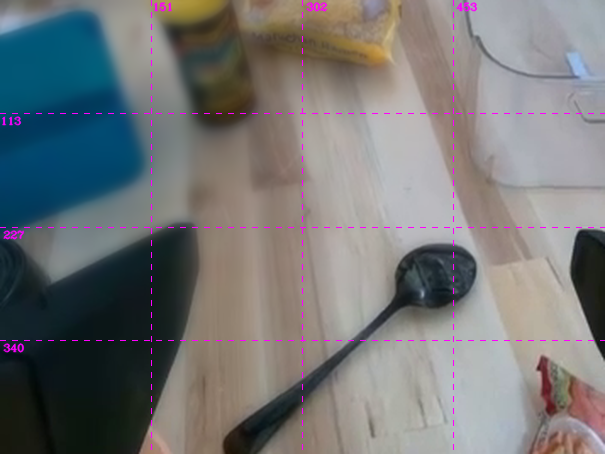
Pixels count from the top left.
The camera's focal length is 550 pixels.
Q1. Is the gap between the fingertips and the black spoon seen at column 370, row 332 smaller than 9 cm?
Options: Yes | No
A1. No

